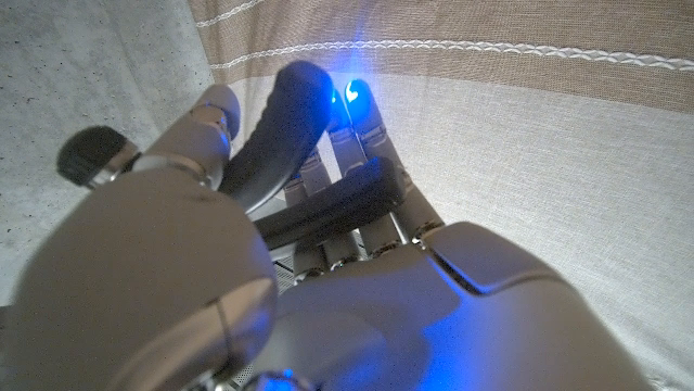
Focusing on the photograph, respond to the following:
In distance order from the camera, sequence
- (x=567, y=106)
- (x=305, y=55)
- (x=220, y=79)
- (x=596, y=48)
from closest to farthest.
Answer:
1. (x=596, y=48)
2. (x=567, y=106)
3. (x=305, y=55)
4. (x=220, y=79)

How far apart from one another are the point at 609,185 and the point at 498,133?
0.614ft

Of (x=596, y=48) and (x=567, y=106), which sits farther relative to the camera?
(x=567, y=106)

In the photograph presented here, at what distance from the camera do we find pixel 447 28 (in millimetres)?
418

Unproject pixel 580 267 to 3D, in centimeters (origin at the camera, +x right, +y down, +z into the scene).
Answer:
(48.9, 12.5, 49.6)

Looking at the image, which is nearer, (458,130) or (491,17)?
(491,17)

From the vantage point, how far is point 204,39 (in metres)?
0.728

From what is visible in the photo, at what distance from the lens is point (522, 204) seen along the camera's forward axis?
49.6cm

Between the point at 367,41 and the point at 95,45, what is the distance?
2.159 ft

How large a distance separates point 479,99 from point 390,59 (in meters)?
0.185

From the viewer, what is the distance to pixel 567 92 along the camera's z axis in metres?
0.378

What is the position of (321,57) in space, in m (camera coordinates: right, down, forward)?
(-0.047, -0.309, 0.568)

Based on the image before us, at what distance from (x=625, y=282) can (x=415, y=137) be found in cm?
47.5

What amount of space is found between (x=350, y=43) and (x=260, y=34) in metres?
0.264

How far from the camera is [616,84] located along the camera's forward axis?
0.348 m

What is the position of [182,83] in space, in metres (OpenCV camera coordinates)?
(-0.519, -0.354, 0.793)

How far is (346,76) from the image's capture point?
559 mm

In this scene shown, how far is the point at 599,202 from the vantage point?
426 millimetres

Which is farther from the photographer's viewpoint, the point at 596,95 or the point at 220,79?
the point at 220,79

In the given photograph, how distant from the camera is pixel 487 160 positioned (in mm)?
488

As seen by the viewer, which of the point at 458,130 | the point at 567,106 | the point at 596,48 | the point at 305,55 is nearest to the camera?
the point at 596,48

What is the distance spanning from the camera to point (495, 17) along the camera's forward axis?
380mm

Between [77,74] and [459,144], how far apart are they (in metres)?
0.892
